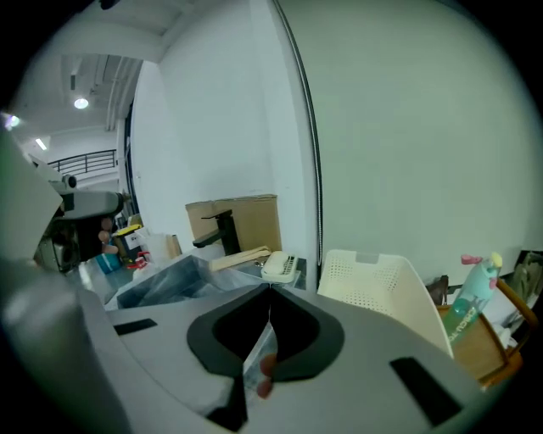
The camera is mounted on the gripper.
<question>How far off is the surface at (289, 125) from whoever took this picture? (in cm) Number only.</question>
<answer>32.1</answer>
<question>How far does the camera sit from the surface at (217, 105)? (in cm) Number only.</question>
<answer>43.2</answer>
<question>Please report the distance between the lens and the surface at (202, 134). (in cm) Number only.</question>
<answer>51.0</answer>
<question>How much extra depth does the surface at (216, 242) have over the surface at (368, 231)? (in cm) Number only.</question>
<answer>11.3</answer>
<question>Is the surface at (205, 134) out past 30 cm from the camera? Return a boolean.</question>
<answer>true</answer>
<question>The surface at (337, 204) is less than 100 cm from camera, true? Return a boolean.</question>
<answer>true</answer>
